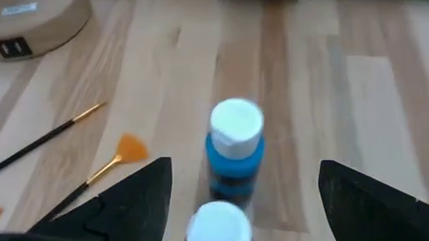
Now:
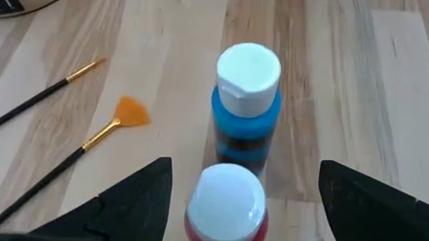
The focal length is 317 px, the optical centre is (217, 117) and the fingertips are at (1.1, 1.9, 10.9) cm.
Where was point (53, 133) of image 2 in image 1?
[59, 168]
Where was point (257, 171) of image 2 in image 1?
[245, 205]
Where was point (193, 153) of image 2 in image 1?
[188, 187]
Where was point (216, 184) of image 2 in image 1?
[210, 218]
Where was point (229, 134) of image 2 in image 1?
[220, 172]
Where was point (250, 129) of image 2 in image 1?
[238, 169]
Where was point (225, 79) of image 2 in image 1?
[217, 130]
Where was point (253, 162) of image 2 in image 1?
[241, 196]
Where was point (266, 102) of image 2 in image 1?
[252, 147]
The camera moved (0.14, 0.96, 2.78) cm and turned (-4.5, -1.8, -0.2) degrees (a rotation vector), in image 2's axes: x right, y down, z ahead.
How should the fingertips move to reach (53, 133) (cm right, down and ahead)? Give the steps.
Same point in image 1: (59, 168)
Lens distortion: small
Without the rotation = (59, 168) rotated by (4.5, 1.8, 0.2) degrees = (73, 142)
Shift in x = 73 − 53 = 20 px
Pixels from centre = 73 − 217 = -144 px
Depth = (focal length × move right − pixels from centre × move ahead) / shift = (317 × 0.14 − (-144) × 2.78) / 20 = (44.38 − (-400.32)) / 20 = 444.7 / 20 = 22.2 cm
Right of the camera = (x − centre x) × depth / focal length = (53 − 217) × 22.2 / 317 = -11.5 cm
Down from the camera = (y − centre y) × depth / focal length = (133 − 117) × 22.2 / 317 = 1.1 cm
Offset = (right, down, depth) − fingertips = (-11.5, 1.1, 22.2) − (1.1, 1.9, 10.9) = (-12.6, -0.8, 11.3) cm
If I closed now, would that point be between the fingertips? no
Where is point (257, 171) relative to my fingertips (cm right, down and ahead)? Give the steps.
Same point in image 1: (245, 205)
Lens distortion: small
Without the rotation = (245, 205) rotated by (4.5, 1.8, 0.2) degrees = (254, 179)
Shift in y = 179 − 171 = 8 px, too small to triangulate
Estimated depth ≈ 19.7 cm
Right of the camera = (x − centre x) × depth / focal length = (257 − 217) × 19.7 / 317 = 2.5 cm
Down from the camera = (y − centre y) × depth / focal length = (171 − 117) × 19.7 / 317 = 3.4 cm
Offset = (right, down, depth) − fingertips = (2.5, 3.4, 19.7) − (1.1, 1.9, 10.9) = (1.4, 1.5, 8.8) cm
If I closed now, would that point be between the fingertips? no
